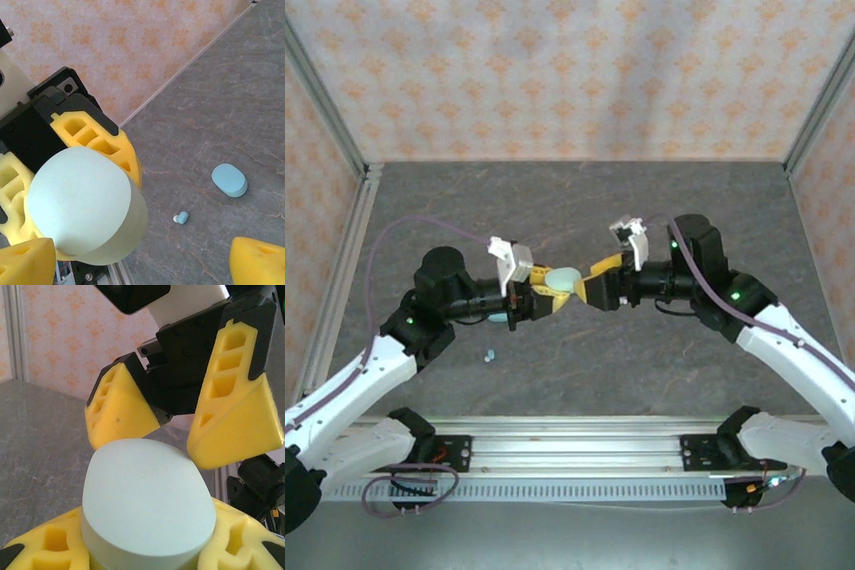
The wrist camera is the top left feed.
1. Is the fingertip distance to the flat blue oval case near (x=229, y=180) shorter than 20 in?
Yes
